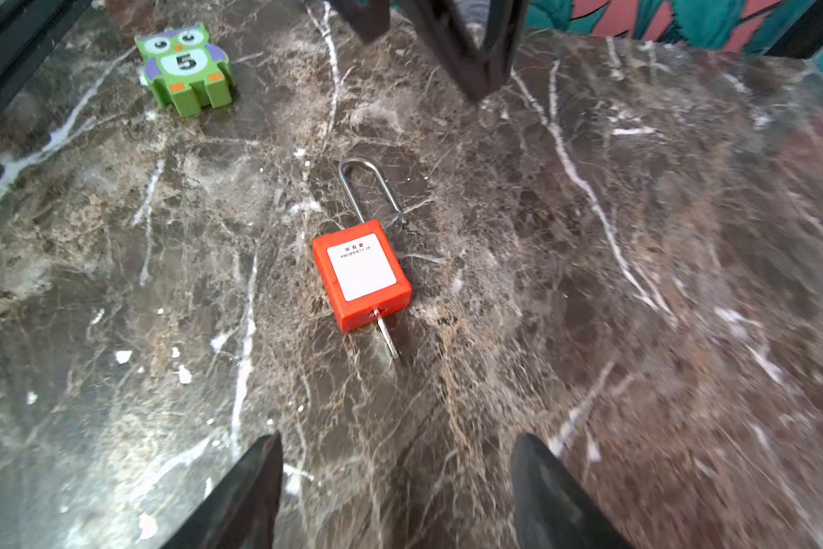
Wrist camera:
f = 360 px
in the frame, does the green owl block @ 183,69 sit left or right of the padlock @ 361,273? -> left
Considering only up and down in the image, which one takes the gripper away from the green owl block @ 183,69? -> down
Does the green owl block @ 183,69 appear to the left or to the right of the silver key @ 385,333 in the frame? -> left
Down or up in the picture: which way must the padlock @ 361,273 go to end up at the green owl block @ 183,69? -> up
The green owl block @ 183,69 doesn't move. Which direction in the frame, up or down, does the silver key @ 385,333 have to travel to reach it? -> up
